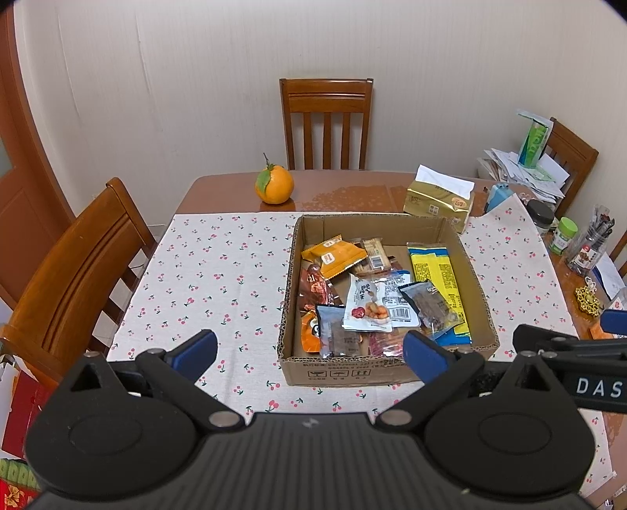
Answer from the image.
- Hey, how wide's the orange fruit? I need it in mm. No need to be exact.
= 77
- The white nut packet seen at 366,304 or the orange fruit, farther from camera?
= orange fruit
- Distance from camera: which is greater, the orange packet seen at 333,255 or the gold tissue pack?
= gold tissue pack
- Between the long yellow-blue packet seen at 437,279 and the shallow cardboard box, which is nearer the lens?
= shallow cardboard box
